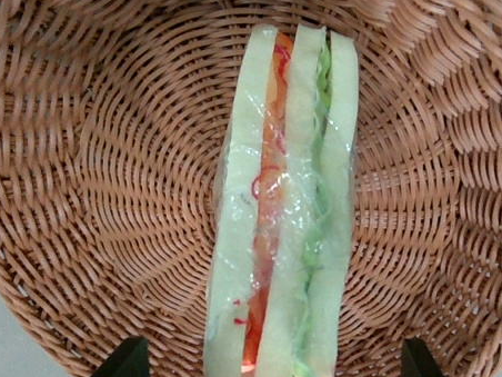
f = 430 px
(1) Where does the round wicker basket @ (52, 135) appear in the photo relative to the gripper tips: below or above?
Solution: above
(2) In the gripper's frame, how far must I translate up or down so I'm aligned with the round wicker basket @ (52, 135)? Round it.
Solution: up by 0.08 m
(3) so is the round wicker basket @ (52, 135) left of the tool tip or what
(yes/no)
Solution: yes
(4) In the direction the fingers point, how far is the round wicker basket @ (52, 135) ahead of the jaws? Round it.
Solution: 0.09 m
